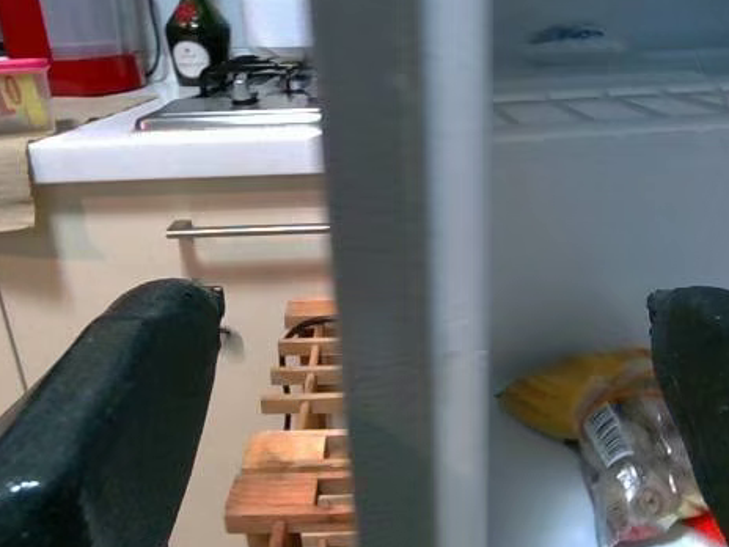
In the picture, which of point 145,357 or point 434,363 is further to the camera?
point 434,363

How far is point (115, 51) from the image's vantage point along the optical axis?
948mm

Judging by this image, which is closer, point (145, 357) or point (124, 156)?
point (145, 357)

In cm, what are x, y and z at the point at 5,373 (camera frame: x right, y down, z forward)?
(-40.3, 11.1, 73.9)

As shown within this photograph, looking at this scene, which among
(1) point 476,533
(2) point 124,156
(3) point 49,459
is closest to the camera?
(3) point 49,459

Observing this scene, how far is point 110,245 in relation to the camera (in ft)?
2.200

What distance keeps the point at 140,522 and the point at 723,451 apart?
0.233 feet

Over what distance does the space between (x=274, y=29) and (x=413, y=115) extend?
2.644ft

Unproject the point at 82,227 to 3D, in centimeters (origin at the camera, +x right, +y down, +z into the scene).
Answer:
(-28.7, -4.8, 66.0)

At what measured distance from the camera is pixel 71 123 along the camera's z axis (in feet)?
2.416

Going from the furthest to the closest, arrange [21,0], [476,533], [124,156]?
[21,0], [124,156], [476,533]

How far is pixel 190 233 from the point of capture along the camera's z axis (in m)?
0.647

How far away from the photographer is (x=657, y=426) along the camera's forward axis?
1.010ft

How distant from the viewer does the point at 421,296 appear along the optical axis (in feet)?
0.543

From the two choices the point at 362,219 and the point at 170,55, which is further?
the point at 170,55

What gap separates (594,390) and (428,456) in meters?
0.182

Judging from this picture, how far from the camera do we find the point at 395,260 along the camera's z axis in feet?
0.528

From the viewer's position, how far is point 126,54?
96.7cm

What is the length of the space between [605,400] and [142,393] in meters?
0.305

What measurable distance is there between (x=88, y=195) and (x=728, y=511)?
25.94 inches

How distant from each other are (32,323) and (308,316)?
314 mm

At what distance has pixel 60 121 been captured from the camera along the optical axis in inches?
29.52

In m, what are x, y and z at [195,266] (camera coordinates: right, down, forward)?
(-0.176, -0.008, 0.673)
